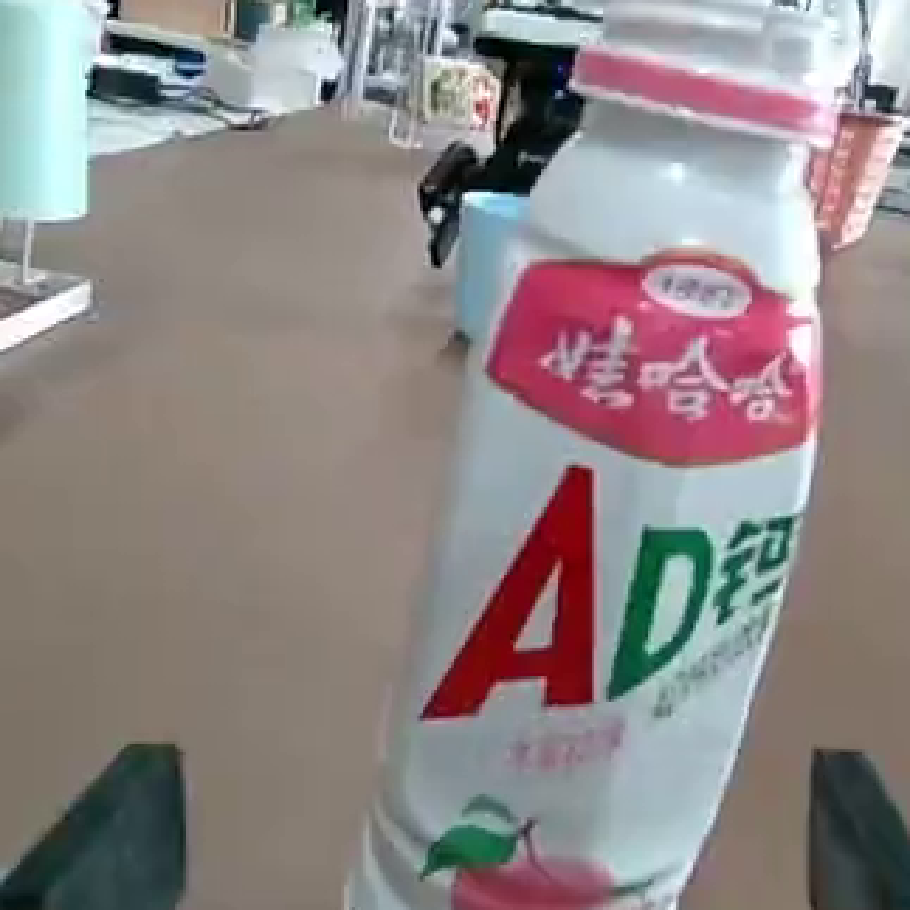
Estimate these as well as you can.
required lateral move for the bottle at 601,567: Right
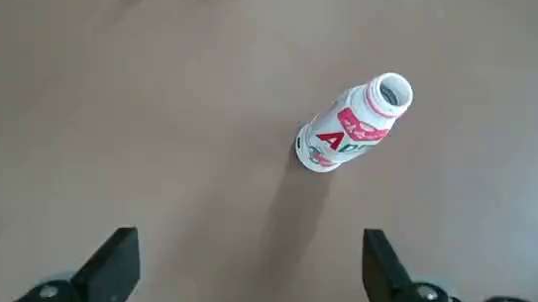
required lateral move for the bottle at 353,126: Right
